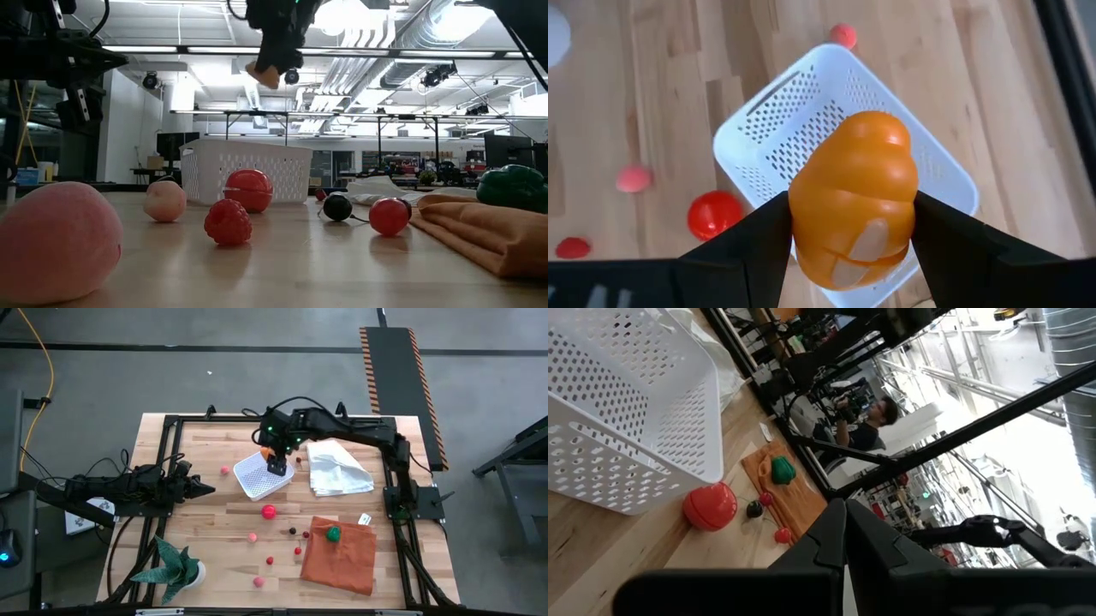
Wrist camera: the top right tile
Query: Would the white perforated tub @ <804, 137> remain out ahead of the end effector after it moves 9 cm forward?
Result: yes
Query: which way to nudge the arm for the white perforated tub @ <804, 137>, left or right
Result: left
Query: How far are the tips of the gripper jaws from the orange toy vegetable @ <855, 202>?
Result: 0.029 m
